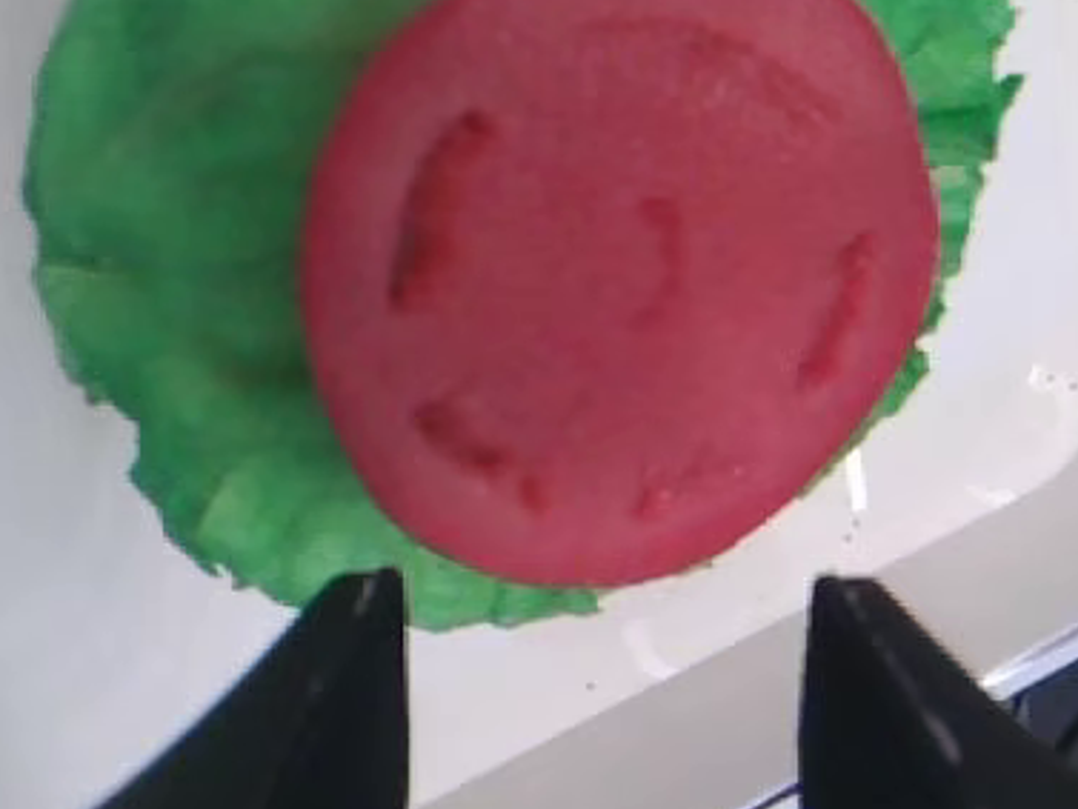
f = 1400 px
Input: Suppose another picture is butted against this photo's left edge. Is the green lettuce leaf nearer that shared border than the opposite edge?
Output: Yes
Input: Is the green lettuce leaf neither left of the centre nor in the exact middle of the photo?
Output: No
